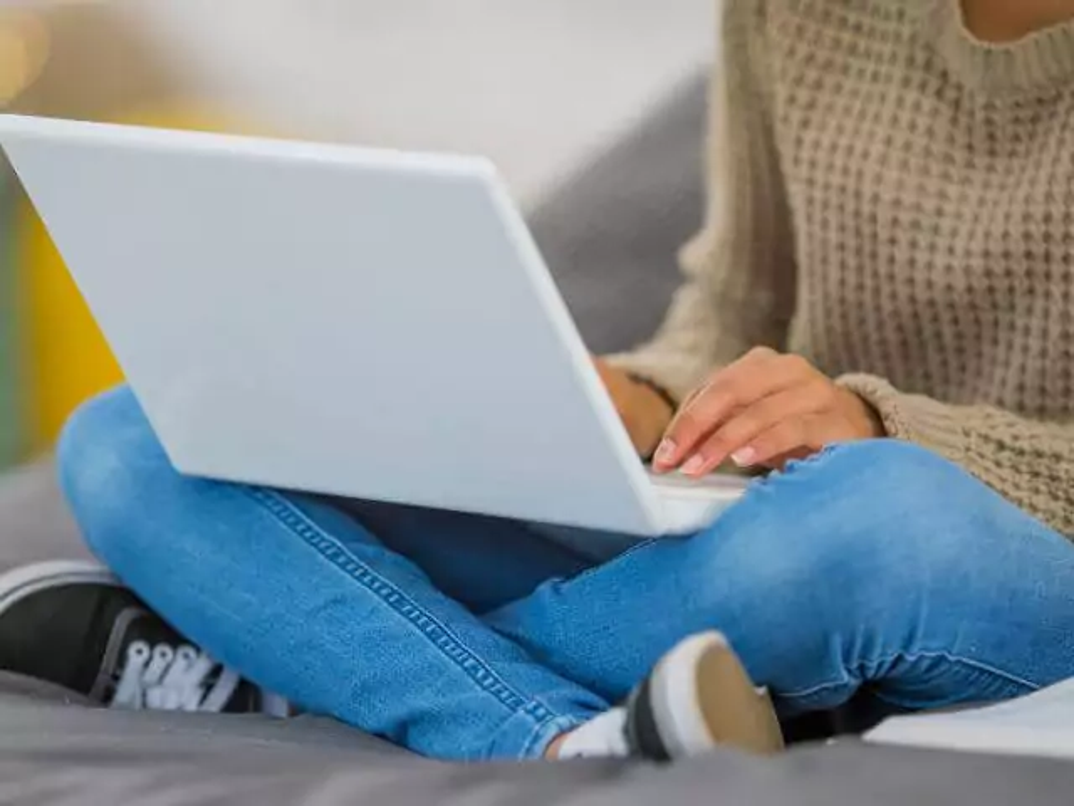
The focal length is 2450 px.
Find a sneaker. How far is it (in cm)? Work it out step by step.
Pixel: (685, 711)
Opposite edges: (563, 743), (766, 690)
Size in pixels = sqrt((766 - 563)**2 + (743 - 690)**2) = 210 px
Real size ~ 14.0 cm
Depth = focal length * real size / size in pixels = 2450 * 14.0 / 210 = 163.3 cm
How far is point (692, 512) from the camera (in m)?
1.76
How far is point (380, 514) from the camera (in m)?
2.03
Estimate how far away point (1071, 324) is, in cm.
206.1
